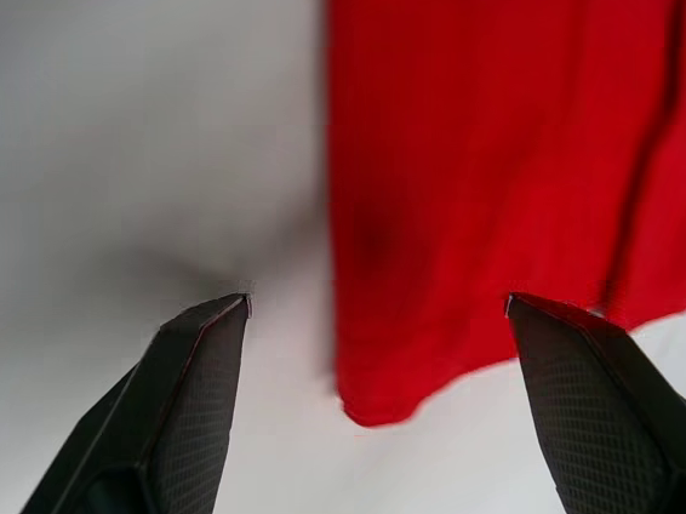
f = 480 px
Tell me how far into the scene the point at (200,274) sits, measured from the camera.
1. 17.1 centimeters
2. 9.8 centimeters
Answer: 2.
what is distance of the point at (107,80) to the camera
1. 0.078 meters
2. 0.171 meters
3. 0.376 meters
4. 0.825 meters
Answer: 1.
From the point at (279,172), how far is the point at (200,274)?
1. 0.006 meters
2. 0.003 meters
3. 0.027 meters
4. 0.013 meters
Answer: 3.
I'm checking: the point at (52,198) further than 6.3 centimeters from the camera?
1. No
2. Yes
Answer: 2.
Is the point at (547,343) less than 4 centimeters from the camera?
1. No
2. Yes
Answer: 1.
